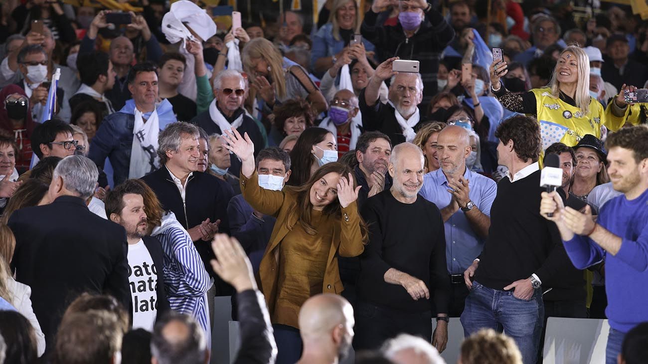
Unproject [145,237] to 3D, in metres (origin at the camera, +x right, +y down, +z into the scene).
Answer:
(-1.03, 0.32, 10.72)

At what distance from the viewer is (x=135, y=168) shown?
1433 cm

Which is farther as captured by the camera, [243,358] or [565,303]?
[565,303]

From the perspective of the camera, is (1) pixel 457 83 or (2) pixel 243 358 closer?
(2) pixel 243 358

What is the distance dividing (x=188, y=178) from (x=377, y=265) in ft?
7.17

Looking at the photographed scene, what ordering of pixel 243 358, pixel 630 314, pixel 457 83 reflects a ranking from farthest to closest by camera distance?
pixel 457 83
pixel 630 314
pixel 243 358

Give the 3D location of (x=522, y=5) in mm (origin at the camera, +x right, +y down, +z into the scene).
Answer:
(2782, -2474, 26047)

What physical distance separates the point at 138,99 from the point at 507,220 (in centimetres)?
486

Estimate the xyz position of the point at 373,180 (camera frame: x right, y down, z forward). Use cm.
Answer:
(34, -1, 1274)

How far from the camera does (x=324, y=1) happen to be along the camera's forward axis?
23.8 m

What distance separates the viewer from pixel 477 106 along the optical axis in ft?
53.7

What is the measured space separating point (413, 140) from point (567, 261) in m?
3.35

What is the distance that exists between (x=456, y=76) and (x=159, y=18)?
493 cm

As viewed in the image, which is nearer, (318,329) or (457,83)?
(318,329)

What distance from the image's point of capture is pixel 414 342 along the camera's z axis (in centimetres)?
654

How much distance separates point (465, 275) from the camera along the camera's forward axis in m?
11.5

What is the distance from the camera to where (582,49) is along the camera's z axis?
13.6 m

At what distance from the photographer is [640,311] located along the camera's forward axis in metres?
8.63

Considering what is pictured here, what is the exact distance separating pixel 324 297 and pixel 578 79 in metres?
6.72

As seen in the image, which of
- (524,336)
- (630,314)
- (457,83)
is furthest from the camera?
(457,83)

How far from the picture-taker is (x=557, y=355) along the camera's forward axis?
11117 mm

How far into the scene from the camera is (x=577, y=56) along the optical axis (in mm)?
13289

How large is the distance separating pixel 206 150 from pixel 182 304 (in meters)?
2.36
